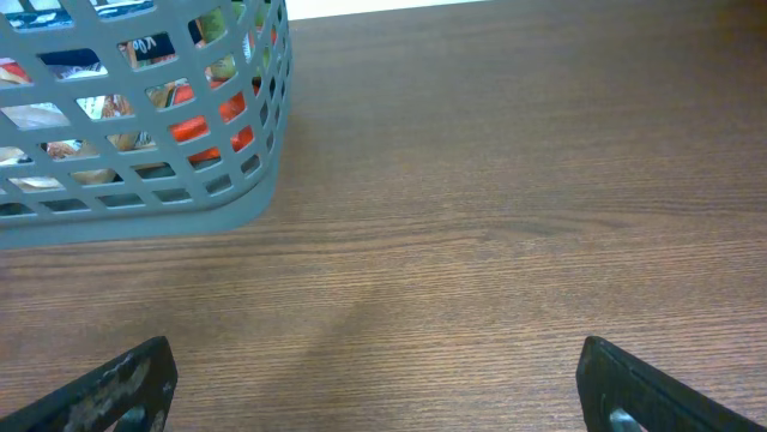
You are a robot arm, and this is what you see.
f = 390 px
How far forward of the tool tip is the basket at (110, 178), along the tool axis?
That'd be 6.1 in.

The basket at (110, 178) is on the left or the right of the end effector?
left

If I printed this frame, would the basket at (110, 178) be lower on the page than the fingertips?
No.

